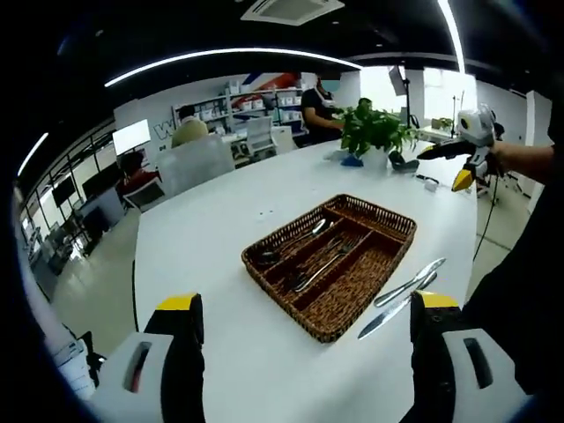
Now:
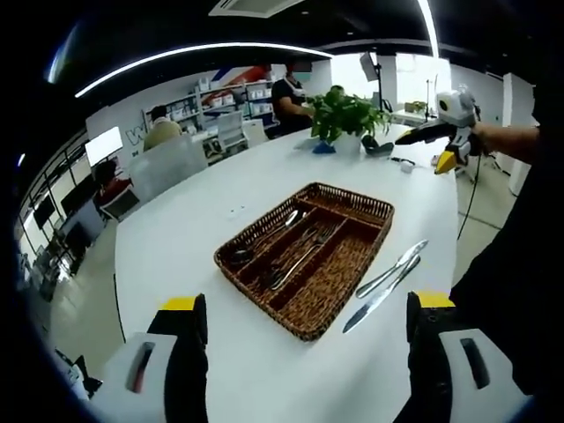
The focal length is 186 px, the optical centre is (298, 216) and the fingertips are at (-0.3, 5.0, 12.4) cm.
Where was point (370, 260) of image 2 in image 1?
[390, 272]
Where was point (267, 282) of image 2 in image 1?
[291, 284]
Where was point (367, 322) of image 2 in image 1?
[382, 330]
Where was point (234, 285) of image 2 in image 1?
[259, 284]
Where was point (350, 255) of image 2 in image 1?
[372, 266]
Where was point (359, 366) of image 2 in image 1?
[371, 369]
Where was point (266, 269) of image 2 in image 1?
[292, 271]
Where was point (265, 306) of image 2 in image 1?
[289, 305]
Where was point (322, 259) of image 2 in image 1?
[345, 267]
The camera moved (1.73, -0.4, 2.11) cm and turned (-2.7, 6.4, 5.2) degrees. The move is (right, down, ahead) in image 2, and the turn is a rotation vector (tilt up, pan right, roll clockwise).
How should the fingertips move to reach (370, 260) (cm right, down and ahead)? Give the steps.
In image 1: (390, 272)
Lens distortion: too large to triangulate
Depth by eye ≈ 33.2 cm
Right of the camera ≈ 13.8 cm
Down from the camera ≈ 8.4 cm
Offset = (right, down, depth) − fingertips = (13.8, 8.4, 33.2) − (-0.3, 5.0, 12.4) = (14.1, 3.4, 20.8) cm
Between the fingers? no
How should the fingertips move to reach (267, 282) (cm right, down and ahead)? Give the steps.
In image 1: (291, 284)
Lens distortion: small
Without the rotation = (291, 284) rotated by (2.7, -6.4, -5.2) degrees = (276, 276)
Shift in x = 276 − 267 = 9 px, too small to triangulate
Depth by eye ≈ 33.4 cm
Right of the camera ≈ -5.9 cm
Down from the camera ≈ 12.5 cm
Offset = (right, down, depth) − fingertips = (-5.9, 12.5, 33.4) − (-0.3, 5.0, 12.4) = (-5.6, 7.5, 21.0) cm
Between the fingers? no
